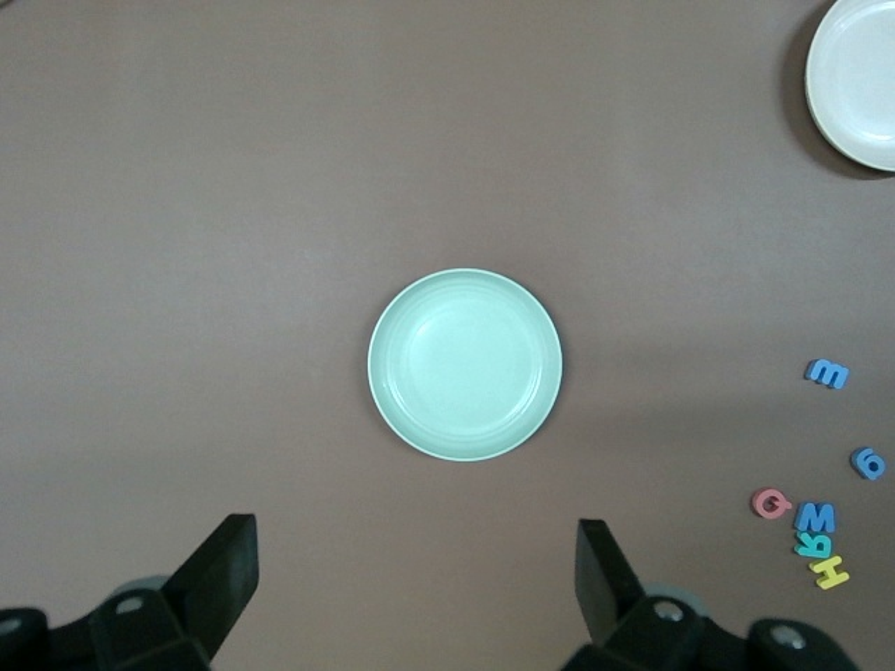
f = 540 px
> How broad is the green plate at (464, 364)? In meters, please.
0.20
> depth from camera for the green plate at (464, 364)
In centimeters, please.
58
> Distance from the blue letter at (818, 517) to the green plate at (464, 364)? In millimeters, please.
420
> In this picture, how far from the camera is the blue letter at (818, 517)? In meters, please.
0.58
